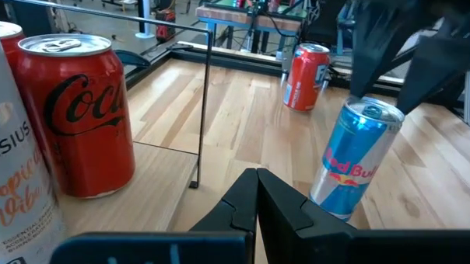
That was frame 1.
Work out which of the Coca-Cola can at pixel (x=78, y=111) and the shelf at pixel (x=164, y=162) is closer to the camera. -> Coca-Cola can
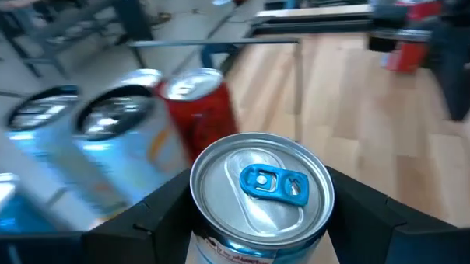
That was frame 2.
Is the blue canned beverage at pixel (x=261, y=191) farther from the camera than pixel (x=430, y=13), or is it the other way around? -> pixel (x=430, y=13)
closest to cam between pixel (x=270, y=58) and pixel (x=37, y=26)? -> pixel (x=270, y=58)
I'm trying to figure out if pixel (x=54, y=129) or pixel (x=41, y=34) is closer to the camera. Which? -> pixel (x=54, y=129)
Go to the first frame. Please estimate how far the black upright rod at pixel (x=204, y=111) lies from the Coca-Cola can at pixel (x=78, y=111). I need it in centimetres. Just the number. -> 11.2
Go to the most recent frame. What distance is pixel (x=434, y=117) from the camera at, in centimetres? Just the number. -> 36.9
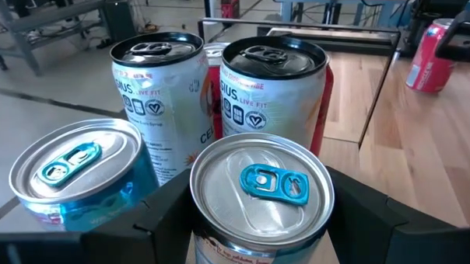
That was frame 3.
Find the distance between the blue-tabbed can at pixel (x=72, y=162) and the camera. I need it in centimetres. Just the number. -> 10.8
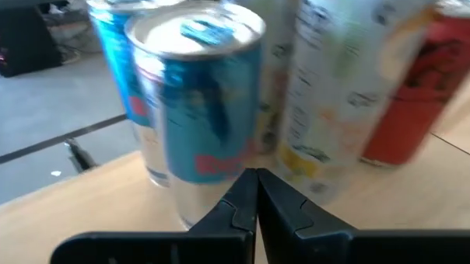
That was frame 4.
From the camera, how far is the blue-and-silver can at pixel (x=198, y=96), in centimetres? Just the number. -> 9.0
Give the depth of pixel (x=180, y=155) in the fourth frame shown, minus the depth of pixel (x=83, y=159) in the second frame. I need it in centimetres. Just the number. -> -7.5
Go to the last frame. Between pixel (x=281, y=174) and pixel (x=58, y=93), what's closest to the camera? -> pixel (x=281, y=174)
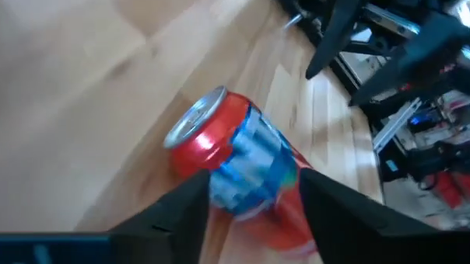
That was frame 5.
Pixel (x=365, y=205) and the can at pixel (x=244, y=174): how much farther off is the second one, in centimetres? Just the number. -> 6.9
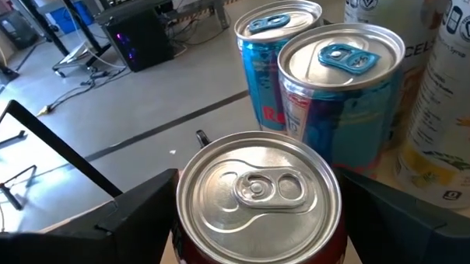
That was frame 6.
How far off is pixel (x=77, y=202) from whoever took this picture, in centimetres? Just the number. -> 154.2
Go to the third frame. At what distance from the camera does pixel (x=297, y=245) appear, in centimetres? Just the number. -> 7.3
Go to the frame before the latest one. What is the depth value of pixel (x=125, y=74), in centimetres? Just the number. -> 17.5
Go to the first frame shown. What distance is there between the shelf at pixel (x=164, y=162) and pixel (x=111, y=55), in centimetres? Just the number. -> 12.5
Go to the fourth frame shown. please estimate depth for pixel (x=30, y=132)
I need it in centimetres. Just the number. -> 160.9
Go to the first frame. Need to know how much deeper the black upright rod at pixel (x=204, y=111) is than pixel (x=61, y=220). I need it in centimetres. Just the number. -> 7.8
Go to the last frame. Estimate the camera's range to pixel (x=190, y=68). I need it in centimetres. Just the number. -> 240.0
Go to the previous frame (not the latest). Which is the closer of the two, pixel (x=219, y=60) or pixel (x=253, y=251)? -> pixel (x=253, y=251)
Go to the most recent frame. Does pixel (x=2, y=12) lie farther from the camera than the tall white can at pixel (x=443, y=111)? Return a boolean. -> True
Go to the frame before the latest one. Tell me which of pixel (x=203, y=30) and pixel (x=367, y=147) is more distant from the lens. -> pixel (x=367, y=147)
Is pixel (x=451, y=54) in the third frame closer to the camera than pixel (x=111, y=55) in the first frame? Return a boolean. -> False
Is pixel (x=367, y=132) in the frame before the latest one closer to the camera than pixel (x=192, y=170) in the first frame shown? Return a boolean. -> False
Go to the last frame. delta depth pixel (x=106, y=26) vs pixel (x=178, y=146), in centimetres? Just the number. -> 65.0
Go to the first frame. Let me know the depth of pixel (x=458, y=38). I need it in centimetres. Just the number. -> 21.1
